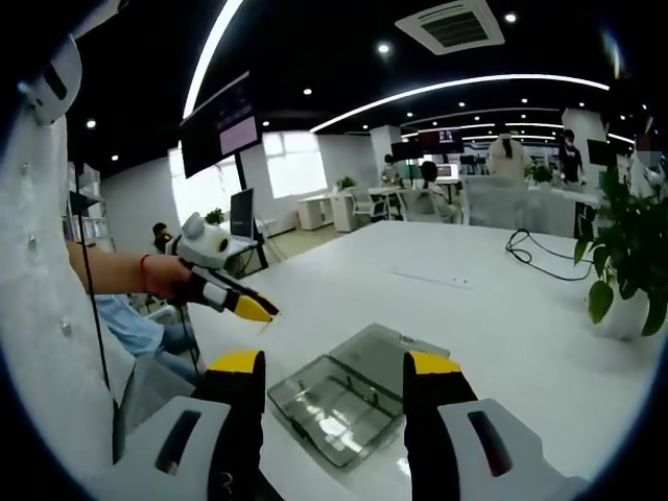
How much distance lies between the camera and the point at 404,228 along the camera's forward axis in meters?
1.124

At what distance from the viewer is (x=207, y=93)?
81.72 inches

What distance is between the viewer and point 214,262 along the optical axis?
0.305m

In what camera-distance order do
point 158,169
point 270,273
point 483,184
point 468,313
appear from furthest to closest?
point 158,169 > point 483,184 > point 270,273 > point 468,313

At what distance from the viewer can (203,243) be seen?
278 millimetres

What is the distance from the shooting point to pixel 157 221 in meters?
3.573

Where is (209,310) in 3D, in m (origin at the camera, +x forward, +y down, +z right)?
(0.622, 0.182, -0.410)

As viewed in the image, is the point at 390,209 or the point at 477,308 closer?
the point at 477,308

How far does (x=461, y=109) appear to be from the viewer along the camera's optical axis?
4091mm

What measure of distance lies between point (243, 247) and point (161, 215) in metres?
4.391

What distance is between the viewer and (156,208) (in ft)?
11.529

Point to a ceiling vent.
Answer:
[457,26]

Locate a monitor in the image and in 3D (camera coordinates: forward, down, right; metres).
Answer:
(243,214), at (0.973, -0.192, -0.432)

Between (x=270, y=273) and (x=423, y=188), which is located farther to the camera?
(x=423, y=188)

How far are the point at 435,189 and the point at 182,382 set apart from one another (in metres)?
2.151

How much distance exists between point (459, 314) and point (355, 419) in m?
0.302

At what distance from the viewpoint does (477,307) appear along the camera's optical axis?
1.330ft

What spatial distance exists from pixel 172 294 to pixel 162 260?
55 mm

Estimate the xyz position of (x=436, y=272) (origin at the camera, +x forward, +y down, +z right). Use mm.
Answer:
(600, 53, 300)
